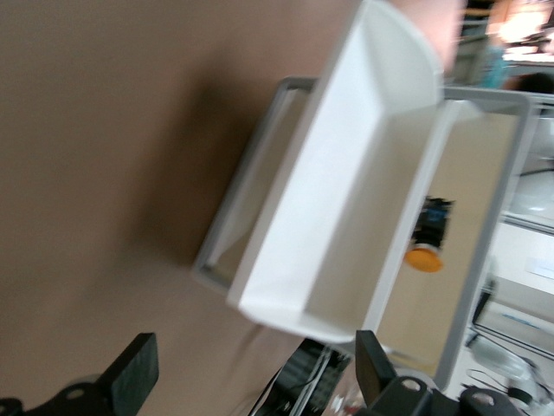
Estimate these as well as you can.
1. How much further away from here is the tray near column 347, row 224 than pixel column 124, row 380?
around 23.9 cm
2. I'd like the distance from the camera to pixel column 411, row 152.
around 36.3 cm
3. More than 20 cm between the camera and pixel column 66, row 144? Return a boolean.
true
